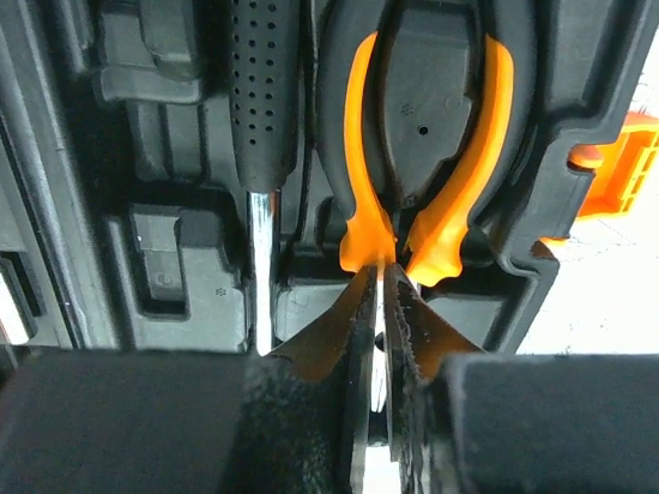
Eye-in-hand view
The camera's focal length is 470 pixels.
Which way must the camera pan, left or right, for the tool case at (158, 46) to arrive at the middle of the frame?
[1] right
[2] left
2
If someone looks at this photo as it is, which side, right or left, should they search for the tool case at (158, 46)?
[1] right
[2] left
2
